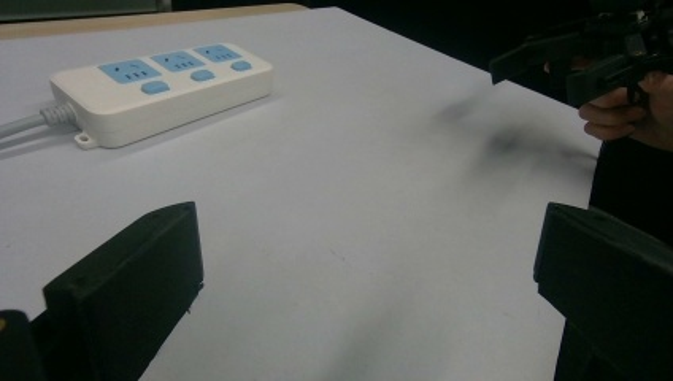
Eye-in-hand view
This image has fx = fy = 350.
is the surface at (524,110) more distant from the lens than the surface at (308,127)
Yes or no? Yes.
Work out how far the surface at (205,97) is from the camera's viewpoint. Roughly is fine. About 0.28 meters from the camera.
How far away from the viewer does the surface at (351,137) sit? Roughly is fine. 0.32 meters.
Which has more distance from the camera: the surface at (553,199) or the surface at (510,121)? The surface at (510,121).
